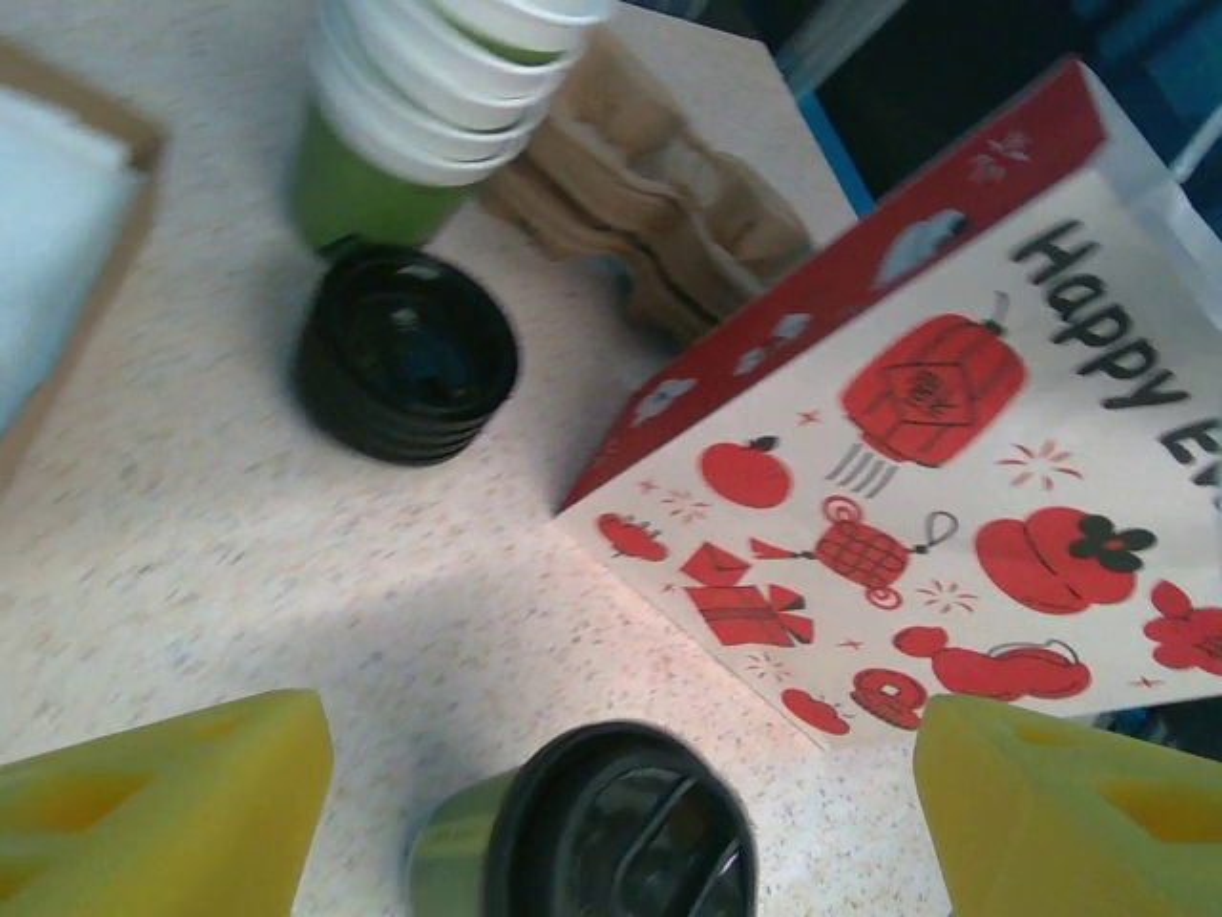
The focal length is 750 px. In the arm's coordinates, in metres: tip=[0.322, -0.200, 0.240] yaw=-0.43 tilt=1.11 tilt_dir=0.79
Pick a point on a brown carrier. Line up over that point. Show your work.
Brown carrier: at (631, 182)
Spot straight below the gripper: (248, 826)
Gap right in the image ≈ 0.093 m
Gap up in the image ≈ 0.290 m
Image right, in the arm's axes = (cos(yaw), sin(yaw)) = (cos(-0.43), sin(-0.43)) = (0.909, -0.417)
Image up, in the arm's axes = (-sin(yaw), cos(yaw)) = (0.417, 0.909)
Move = gap right × image right + gap up × image up = 0.093 × (0.909, -0.417) + 0.290 × (0.417, 0.909) = (0.205, 0.225) m
New position = tip + move = (0.322, -0.200) + (0.205, 0.225) = (0.527, 0.025) m
Distance to move = √(0.205² + 0.225²) = 0.304 m
Lined up to begin with (within 0.02 m)? 0.304 ≥ 0.02, so no
